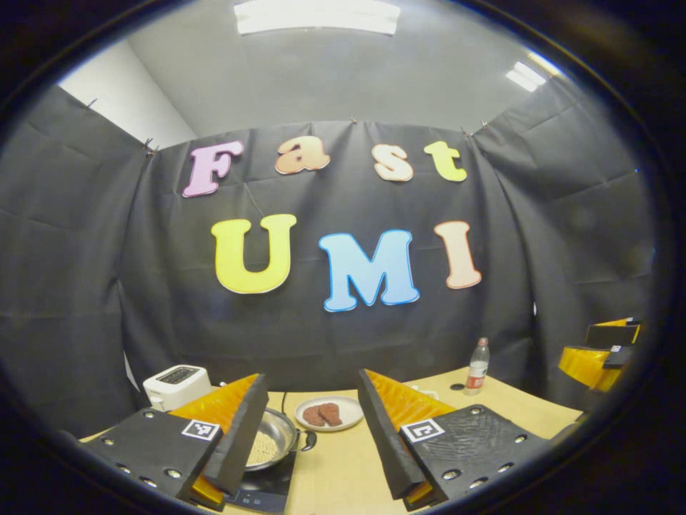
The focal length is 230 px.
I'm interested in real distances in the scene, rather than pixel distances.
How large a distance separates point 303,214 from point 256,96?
203.1cm

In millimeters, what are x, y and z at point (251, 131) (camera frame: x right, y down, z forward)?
(-485, -809, 1022)

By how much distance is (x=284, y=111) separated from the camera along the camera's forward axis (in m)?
2.00

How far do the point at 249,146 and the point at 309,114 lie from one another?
161.9cm

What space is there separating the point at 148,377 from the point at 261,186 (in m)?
1.11

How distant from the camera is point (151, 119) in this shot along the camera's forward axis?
1126 millimetres

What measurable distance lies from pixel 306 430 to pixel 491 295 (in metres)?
0.86

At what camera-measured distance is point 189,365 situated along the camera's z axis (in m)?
0.66

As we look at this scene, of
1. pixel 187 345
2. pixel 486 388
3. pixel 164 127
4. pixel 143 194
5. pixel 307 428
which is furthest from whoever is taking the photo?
pixel 164 127

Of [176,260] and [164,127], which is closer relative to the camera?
[176,260]

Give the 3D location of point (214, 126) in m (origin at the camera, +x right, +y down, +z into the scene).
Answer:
(-1.454, -1.795, 1.986)

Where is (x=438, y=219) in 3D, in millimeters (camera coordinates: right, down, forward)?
(415, -186, 918)

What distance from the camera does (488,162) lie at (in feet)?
3.11

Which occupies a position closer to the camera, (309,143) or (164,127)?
(309,143)

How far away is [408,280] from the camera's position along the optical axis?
0.84m

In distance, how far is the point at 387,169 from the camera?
0.96m

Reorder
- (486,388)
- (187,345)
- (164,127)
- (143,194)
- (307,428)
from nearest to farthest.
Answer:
1. (307,428)
2. (486,388)
3. (187,345)
4. (143,194)
5. (164,127)

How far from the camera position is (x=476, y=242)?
0.89m

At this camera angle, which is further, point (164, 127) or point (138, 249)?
point (164, 127)

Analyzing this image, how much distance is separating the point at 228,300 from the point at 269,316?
0.563ft

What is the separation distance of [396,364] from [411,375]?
9.4 cm

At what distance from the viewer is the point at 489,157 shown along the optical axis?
0.95 m

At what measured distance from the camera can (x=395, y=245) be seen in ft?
2.85
